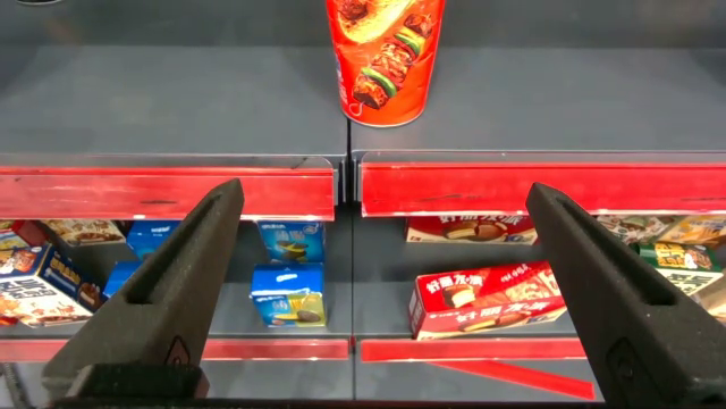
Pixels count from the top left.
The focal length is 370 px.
Relative to the camera, the red can located at (x=386, y=57) sits at a depth of 22.4 centimeters.
Along the camera's viewing axis, point (x=304, y=56) is 32.3 centimeters out.
For point (x=152, y=291) versus point (x=228, y=127), closer to the camera is point (x=152, y=291).
distance from the red can located at (x=386, y=57) to point (x=657, y=323) is roughly 19.4 centimeters
Point (x=34, y=40) appears at a camera distance of 34.5 centimeters.
Seen from the camera, point (x=657, y=323) lies at a depth of 7.2 centimeters.
The camera sees point (x=523, y=115) at a depth of 27.0 centimeters.
